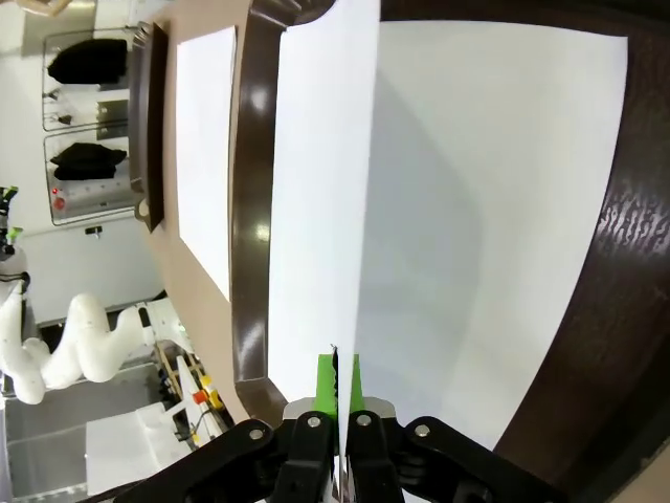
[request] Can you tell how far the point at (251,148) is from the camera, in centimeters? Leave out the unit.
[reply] 25.7
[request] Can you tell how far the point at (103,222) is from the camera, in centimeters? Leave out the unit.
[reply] 403.8
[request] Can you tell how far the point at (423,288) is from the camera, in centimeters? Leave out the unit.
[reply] 16.8
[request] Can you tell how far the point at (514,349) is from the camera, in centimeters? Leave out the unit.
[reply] 13.4
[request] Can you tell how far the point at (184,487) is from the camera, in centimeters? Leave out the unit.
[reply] 7.1
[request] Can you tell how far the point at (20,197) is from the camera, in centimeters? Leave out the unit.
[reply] 317.7
